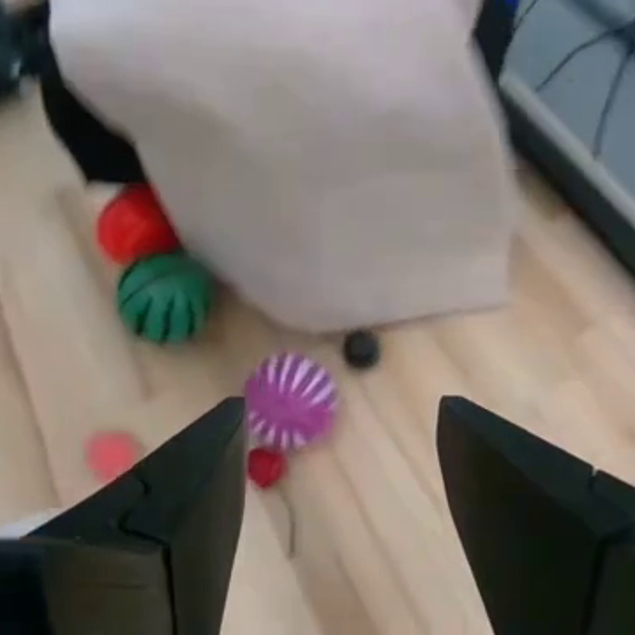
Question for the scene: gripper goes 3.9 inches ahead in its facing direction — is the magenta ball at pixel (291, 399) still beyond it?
Yes.
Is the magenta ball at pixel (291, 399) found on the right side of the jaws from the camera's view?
No.
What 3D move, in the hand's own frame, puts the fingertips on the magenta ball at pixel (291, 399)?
Left 0.6 inches, down 3.9 inches, forward 7.6 inches.
